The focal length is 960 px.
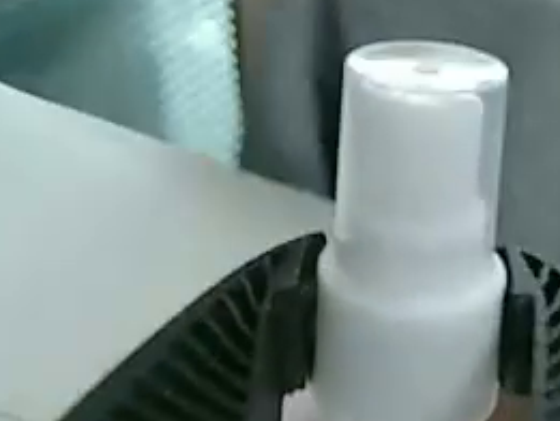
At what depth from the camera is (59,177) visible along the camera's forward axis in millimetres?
656

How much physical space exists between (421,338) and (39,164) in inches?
22.68

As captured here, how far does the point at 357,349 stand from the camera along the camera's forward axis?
0.124 metres

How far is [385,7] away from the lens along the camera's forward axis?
54.3 cm

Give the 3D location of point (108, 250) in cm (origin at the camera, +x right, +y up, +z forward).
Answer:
(-9.9, -2.2, 59.8)

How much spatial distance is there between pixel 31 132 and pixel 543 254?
362 mm

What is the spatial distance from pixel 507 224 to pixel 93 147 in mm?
292

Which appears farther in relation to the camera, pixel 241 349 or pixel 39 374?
pixel 39 374

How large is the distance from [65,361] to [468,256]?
0.438 metres

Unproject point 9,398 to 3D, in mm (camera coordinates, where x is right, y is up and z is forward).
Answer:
(-129, -90, 514)

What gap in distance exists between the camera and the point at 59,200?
0.638 meters

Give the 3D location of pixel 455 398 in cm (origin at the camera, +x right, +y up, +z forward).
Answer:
(2.3, -2.4, 12.5)

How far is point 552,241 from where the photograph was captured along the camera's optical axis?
54.0cm

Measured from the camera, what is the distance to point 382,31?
0.551 metres

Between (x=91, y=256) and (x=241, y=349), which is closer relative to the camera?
(x=241, y=349)

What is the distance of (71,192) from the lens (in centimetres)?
64.3

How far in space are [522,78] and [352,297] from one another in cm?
40.0

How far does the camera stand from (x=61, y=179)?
65.4 centimetres

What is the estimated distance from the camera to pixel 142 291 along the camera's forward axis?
0.568 m

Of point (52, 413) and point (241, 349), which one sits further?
point (52, 413)

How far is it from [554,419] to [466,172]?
3.3 centimetres
